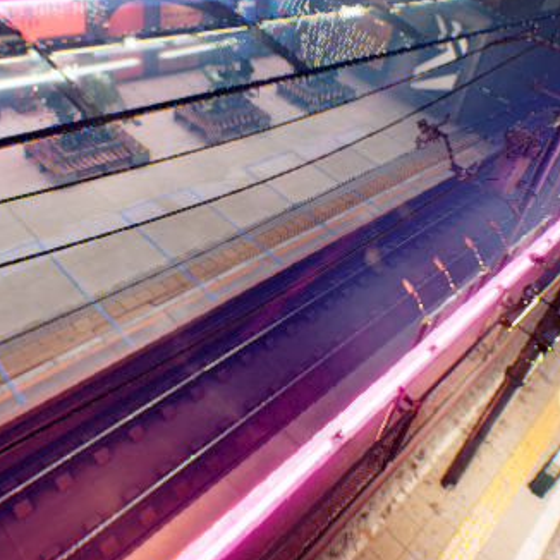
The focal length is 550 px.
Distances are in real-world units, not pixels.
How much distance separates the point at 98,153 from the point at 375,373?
1383cm

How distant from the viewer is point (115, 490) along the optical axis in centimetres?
1464

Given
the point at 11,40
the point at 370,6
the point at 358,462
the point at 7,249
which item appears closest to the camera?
the point at 358,462

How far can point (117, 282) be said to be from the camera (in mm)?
17977

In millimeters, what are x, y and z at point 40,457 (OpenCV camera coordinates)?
(-6103, 4458, 15178)

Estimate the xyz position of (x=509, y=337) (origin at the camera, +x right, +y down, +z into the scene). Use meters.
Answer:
(3.95, 0.95, 9.35)

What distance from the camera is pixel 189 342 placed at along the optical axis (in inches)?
698

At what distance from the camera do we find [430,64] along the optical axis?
29340 mm

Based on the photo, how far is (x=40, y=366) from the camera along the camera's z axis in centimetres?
1541

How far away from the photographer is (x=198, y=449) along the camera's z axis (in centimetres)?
1560

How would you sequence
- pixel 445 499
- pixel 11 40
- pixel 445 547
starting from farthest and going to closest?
pixel 11 40, pixel 445 499, pixel 445 547

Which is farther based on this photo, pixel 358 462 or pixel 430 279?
pixel 430 279

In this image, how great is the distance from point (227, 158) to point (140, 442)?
43.2ft

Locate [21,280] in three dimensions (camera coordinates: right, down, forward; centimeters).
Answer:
(-784, -9, 1746)

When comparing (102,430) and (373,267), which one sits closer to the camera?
(102,430)

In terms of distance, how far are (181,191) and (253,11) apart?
49.9 ft

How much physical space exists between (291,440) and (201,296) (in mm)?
5647

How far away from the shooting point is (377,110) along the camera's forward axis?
3065 centimetres

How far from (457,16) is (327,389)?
22.1m

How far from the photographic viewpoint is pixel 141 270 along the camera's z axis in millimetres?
18508

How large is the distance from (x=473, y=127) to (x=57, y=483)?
87.2ft

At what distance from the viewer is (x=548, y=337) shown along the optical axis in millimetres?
4057

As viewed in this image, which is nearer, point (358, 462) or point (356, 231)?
point (358, 462)
